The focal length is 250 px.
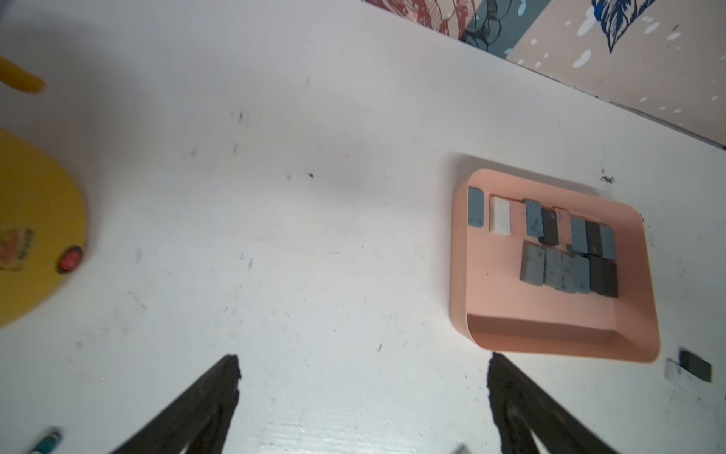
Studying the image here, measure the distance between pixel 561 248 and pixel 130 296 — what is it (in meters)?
0.50

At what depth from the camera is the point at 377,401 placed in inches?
10.27

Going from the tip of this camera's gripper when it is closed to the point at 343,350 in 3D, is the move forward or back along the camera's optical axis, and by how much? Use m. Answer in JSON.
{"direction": "forward", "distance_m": 0.167}

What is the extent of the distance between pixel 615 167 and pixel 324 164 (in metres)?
0.47

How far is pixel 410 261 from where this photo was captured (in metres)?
0.30

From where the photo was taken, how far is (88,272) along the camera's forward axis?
0.741 ft

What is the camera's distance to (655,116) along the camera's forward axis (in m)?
0.49

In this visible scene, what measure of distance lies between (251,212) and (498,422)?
254 millimetres

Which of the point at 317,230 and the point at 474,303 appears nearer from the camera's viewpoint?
the point at 317,230

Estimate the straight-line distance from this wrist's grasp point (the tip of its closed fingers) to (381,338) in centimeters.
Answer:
19.2

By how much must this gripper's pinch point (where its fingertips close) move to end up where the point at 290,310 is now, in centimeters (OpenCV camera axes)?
(-7.2, 3.3, 16.3)

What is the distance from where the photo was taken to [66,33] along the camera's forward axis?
0.26 meters

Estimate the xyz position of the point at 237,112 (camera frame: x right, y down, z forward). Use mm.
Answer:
(-139, -114, 286)

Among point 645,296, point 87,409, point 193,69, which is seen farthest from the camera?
point 645,296

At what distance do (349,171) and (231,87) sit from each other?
0.16 metres

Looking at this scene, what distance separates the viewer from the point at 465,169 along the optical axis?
34.3cm

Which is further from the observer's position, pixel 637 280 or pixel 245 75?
pixel 637 280

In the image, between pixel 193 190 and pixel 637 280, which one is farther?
pixel 637 280

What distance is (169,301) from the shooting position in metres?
0.24

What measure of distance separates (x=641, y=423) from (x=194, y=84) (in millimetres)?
672

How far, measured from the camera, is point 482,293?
1.019 ft

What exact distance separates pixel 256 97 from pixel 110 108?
13.9 centimetres

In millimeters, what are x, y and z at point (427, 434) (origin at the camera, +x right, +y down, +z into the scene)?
(68, 207, 265)

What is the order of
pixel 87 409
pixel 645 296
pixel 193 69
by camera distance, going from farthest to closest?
1. pixel 645 296
2. pixel 193 69
3. pixel 87 409

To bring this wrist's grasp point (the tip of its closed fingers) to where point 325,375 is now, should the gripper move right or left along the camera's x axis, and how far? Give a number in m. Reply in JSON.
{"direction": "left", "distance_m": 0.036}

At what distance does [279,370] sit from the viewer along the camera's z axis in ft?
0.81

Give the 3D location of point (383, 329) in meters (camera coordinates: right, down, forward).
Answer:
(0.024, 0.109, 0.276)
